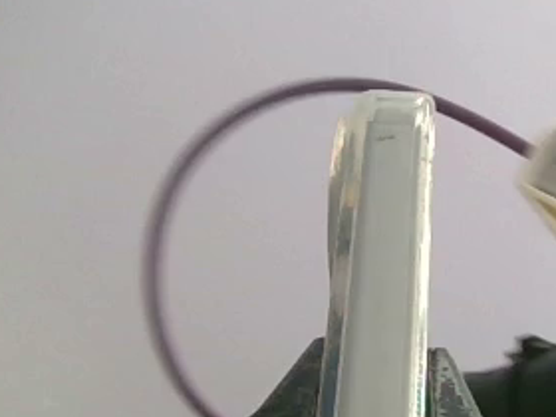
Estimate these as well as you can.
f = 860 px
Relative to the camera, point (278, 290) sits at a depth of 29.7 inches.
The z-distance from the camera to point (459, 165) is 29.8 inches.
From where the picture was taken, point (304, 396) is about 4.5 inches away.
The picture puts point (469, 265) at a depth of 29.8 inches.
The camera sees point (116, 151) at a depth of 29.5 inches.
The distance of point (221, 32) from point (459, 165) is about 9.3 inches.
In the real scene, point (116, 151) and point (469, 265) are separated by 12.6 inches, point to point.
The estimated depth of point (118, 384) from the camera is 29.5 inches.
